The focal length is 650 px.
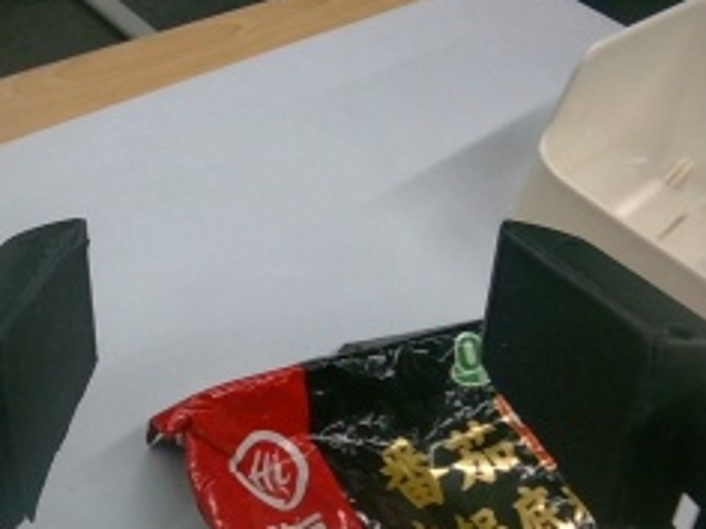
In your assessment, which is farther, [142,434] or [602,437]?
[142,434]

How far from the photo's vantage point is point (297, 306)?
268 mm

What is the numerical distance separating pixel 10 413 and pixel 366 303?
0.214 meters

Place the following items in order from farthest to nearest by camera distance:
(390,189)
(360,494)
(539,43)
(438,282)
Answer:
(539,43) > (390,189) > (438,282) > (360,494)

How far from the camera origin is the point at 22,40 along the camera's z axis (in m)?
1.462

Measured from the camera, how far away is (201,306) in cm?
25.5

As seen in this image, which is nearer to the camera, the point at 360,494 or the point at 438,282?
the point at 360,494

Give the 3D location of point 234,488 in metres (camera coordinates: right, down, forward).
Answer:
(-0.034, 0.065, 0.183)

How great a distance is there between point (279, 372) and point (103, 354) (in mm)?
72

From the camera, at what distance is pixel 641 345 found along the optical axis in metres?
0.079

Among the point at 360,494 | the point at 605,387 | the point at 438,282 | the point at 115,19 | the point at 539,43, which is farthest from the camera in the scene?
the point at 115,19

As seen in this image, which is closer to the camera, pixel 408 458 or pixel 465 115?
pixel 408 458

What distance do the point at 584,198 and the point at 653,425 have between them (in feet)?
0.691

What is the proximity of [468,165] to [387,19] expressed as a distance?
6.16 inches

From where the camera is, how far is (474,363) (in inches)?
9.45

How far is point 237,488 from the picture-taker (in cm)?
18.3

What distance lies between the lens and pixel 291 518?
18.3 cm

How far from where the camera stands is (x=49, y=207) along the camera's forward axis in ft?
0.882

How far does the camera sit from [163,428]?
0.596ft

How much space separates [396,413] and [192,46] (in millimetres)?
290

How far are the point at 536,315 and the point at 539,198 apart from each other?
0.207 metres

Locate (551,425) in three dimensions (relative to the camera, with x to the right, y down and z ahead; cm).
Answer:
(2.8, 2.3, 9.6)

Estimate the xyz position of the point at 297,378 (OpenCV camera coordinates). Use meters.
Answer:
(-0.018, 0.036, 0.207)
